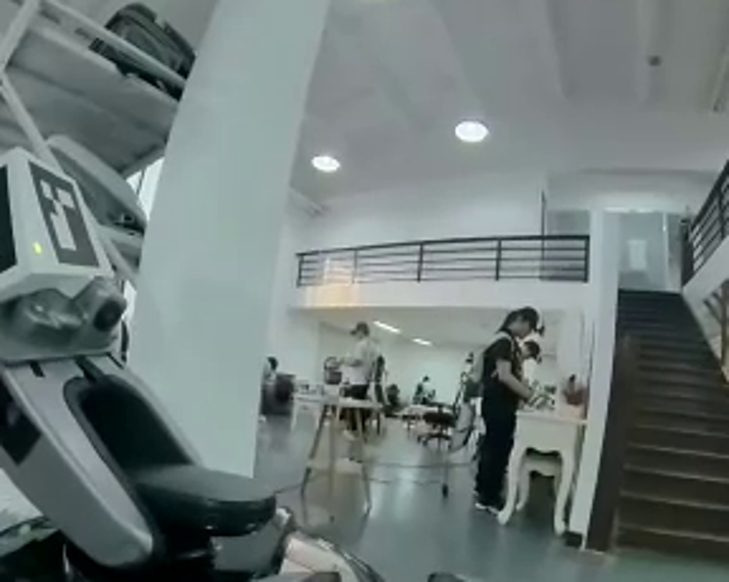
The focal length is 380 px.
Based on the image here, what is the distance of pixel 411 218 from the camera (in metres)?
7.356

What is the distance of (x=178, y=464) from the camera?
19.1cm

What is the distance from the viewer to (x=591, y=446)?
1874 millimetres

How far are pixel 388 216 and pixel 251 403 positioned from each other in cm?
695.1

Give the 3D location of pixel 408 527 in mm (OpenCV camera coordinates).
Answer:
(265, 1424, 2011)

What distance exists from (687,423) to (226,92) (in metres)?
3.627

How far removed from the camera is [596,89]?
5468mm

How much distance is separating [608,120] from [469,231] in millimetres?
3077

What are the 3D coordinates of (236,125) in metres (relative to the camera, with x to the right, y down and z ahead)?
(-0.304, -0.407, 0.912)

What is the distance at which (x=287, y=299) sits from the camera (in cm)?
751.7

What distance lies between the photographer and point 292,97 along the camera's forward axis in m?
1.043

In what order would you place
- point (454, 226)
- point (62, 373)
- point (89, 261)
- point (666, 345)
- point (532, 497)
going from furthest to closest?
point (454, 226)
point (666, 345)
point (532, 497)
point (89, 261)
point (62, 373)

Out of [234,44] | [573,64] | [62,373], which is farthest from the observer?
[573,64]

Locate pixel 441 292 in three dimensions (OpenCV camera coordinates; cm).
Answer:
(130.4, -0.1, 648.3)

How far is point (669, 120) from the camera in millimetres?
5229

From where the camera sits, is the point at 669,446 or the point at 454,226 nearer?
the point at 669,446

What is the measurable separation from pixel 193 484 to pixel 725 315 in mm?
4826

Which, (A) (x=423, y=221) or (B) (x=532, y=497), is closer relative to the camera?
(B) (x=532, y=497)

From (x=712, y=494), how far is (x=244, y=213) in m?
3.065

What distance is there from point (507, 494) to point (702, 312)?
3829 mm

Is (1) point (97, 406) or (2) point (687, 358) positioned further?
(2) point (687, 358)

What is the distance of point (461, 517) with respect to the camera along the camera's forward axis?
2.234 m

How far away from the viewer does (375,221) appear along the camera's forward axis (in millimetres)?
7644
